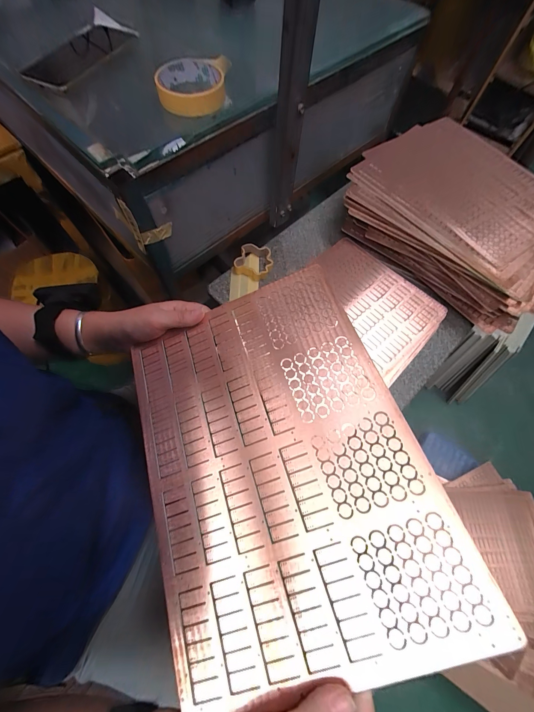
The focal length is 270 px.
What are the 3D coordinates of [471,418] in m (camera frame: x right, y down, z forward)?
(0.716, 0.218, 0.967)

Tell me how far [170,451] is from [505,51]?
6.738ft

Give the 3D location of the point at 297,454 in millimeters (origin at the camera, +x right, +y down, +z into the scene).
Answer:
(27, 88, 241)

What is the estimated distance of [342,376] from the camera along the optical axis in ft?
0.844

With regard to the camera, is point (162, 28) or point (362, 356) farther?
point (162, 28)

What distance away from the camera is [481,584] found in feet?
0.607

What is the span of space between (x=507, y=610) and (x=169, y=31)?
927mm

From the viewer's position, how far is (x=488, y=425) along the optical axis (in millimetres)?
951

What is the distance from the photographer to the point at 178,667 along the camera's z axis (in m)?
0.205

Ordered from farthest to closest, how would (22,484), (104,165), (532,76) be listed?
(532,76), (104,165), (22,484)

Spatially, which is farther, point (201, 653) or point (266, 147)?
point (266, 147)

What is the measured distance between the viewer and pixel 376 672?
18.0 cm

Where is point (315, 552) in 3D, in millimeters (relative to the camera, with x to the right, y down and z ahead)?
(38, 154, 212)

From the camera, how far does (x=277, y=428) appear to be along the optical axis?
253 mm

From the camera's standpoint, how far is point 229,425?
0.867 ft

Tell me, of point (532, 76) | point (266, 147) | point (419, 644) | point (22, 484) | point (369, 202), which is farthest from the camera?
point (532, 76)

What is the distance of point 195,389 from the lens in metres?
0.285

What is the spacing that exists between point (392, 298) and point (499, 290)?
15.7cm

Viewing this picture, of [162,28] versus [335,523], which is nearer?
[335,523]

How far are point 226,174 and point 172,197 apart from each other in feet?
0.321

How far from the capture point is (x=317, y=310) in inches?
11.31

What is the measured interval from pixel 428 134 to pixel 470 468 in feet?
2.750

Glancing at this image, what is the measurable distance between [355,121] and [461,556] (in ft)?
2.265
